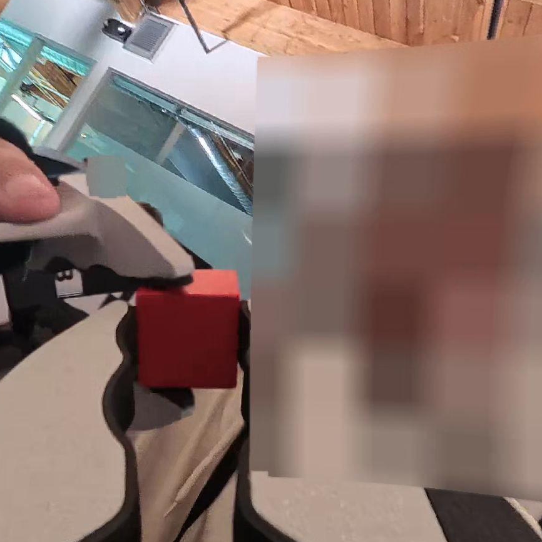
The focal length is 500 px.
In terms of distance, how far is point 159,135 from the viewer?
4.891m

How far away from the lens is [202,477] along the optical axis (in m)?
0.412

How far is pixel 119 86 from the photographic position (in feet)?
16.493

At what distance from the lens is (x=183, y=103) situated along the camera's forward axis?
469.8 cm

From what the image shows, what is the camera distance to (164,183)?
4.736 m

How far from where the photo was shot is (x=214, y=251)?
14.642 feet
